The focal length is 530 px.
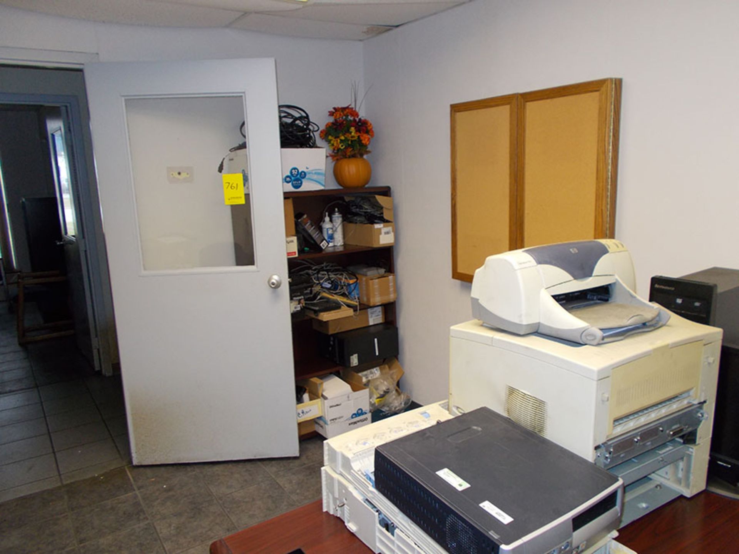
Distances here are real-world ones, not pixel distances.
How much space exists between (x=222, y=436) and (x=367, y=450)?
5.80 ft

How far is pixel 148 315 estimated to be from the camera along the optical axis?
268cm

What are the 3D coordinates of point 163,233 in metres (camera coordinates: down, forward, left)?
(-0.22, 2.73, 1.05)

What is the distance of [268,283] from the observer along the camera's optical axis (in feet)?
8.86

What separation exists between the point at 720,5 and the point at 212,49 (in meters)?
2.41

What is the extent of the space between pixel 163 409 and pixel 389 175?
73.6 inches

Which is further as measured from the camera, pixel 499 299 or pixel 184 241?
pixel 184 241

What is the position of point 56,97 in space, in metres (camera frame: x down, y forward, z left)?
(-1.26, 3.77, 2.21)

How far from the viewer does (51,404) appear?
12.1 feet

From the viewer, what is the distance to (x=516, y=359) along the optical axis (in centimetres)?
126

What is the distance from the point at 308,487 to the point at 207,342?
88 centimetres

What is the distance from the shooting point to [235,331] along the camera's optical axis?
8.98ft

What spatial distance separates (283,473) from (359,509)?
1683 mm

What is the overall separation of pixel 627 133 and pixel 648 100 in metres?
0.14

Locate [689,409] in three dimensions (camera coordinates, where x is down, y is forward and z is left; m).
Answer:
(0.31, 1.26, -0.75)

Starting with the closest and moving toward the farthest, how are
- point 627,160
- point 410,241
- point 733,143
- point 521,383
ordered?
point 521,383, point 733,143, point 627,160, point 410,241

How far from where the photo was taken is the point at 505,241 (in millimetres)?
2562

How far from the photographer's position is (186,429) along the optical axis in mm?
2803

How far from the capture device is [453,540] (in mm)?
944

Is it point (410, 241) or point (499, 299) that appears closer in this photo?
point (499, 299)

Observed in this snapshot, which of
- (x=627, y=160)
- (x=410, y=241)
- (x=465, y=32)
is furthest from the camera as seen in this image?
(x=410, y=241)

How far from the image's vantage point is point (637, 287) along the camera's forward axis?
2.12 meters

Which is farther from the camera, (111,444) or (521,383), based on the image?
(111,444)
